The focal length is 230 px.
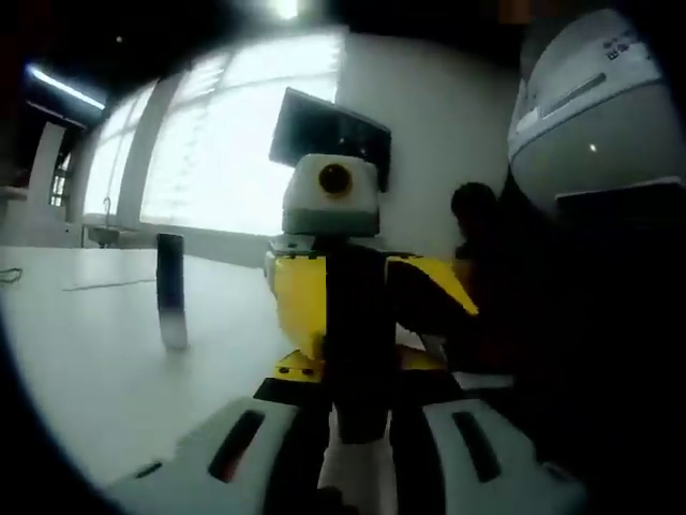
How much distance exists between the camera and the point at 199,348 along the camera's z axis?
19.9 cm

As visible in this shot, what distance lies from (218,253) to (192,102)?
1.51 m

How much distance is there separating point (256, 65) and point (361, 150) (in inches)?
56.31

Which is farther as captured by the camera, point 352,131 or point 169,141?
point 169,141

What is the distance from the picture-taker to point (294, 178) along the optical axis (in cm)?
16.0

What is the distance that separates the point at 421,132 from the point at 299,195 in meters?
1.33

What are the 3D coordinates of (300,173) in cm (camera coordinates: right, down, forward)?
(-3.6, -5.5, 15.7)

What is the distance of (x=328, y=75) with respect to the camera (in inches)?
51.55

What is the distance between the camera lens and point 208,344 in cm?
21.2

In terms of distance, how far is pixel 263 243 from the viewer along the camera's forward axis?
1.30 metres

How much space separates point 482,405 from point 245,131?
68.82 inches

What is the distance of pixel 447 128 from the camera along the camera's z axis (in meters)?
1.19

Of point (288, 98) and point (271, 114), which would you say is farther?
point (271, 114)

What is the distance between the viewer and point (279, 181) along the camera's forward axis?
51.57 inches

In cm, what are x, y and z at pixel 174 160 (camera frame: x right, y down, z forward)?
(-149.1, -74.8, 138.7)

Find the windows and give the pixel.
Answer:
[204, 140]

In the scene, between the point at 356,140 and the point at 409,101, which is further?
the point at 409,101

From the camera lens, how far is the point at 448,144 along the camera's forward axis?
3.899 feet
